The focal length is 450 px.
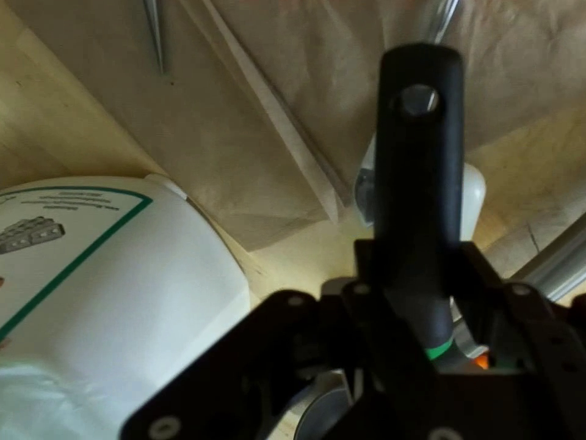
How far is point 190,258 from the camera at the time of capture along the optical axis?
23.2cm

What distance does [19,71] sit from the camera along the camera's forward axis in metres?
0.238

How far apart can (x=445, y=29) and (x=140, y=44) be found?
0.436 feet

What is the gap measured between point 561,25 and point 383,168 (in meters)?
0.088

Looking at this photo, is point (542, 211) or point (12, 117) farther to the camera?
point (12, 117)

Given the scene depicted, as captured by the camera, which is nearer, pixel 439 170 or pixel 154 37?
pixel 439 170

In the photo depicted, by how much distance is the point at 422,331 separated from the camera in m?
0.153

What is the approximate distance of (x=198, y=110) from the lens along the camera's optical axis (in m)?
0.220

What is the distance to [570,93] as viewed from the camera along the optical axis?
0.169 meters

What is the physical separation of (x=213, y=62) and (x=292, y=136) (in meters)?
0.047

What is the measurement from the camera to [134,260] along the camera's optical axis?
20.5 cm

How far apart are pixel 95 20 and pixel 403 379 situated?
0.670ft

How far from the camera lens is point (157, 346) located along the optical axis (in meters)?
0.193

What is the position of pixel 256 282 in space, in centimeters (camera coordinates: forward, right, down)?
(29.1, -2.3, 4.0)

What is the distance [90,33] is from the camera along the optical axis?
0.698ft

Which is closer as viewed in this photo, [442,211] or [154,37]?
[442,211]

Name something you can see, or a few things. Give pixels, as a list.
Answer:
- green band (439,349)

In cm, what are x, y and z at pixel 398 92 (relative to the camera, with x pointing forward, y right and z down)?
(13.5, 3.2, -3.9)
